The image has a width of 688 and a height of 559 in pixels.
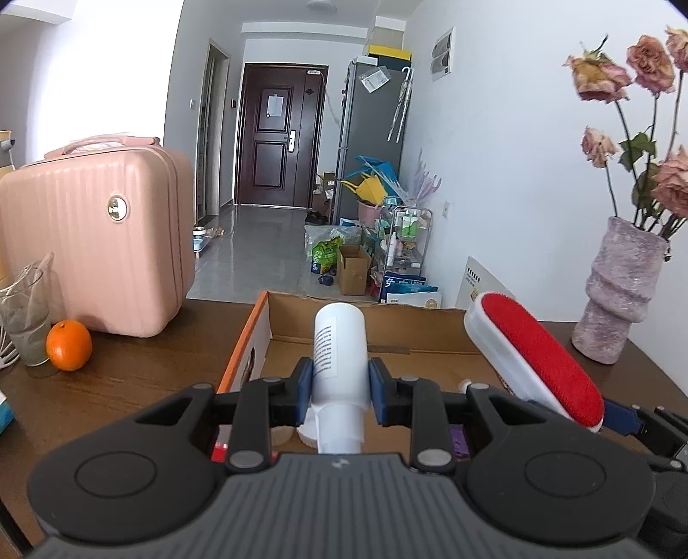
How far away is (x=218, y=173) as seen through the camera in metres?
3.53

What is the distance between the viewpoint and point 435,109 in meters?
1.86

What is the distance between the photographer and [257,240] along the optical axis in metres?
3.15

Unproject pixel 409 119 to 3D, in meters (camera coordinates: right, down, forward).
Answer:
(0.582, -1.444, 2.482)

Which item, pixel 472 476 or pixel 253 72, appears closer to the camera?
pixel 472 476

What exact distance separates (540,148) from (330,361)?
1127mm

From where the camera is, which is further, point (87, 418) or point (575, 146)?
point (575, 146)

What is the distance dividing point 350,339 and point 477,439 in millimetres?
81

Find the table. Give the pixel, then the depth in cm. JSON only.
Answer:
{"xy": [141, 387], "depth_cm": 28.6}

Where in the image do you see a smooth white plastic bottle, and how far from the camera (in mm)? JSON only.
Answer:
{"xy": [339, 344], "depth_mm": 145}

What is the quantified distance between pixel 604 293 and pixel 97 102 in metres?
3.24

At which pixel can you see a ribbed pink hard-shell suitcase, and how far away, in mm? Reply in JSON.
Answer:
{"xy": [95, 244], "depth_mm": 282}

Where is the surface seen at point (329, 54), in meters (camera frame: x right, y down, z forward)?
(-0.170, -3.176, 3.570)

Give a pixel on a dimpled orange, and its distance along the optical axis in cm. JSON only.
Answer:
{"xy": [69, 345], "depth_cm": 26.1}

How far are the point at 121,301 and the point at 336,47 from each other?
4.59 meters

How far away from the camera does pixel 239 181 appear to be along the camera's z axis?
432.0cm

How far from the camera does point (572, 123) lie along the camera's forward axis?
0.69m

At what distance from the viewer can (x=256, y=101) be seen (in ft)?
12.62

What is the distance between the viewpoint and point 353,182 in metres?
2.68

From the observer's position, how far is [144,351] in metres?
0.34

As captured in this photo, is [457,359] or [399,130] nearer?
[457,359]
